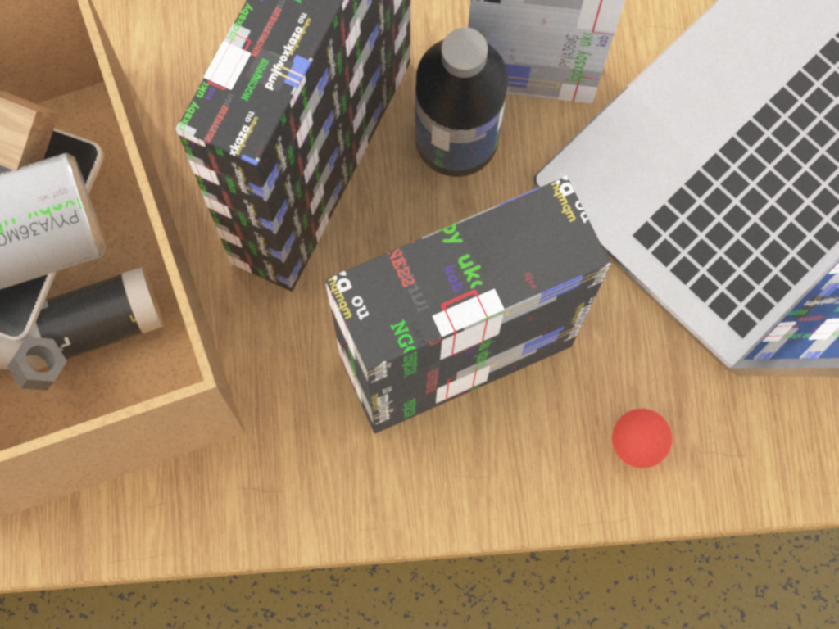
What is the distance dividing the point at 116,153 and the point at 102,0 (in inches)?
5.06

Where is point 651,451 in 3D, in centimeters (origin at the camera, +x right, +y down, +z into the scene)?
(16.2, 9.6, 105.9)

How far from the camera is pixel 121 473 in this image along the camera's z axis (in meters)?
1.083

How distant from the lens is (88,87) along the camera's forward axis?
1160 mm

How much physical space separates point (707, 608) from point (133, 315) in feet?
3.268

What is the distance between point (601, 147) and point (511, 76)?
0.086 meters

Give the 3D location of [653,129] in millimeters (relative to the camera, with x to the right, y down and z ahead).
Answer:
(177, -139, 1146)

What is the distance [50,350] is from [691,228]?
1.550 ft

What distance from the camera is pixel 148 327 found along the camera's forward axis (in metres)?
1.086

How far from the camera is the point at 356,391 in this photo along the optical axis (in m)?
1.087

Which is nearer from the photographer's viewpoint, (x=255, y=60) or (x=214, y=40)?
(x=255, y=60)

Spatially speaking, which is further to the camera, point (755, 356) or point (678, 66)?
point (678, 66)

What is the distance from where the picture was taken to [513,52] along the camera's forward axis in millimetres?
1089

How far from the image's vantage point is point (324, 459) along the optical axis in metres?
1.095

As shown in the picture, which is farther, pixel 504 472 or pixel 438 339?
pixel 504 472

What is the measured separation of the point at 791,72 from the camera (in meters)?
1.158

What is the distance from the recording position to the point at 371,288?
89.6cm

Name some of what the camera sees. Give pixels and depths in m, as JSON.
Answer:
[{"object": "ball", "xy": [641, 438], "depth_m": 1.058}, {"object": "bottle", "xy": [460, 103], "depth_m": 1.026}]
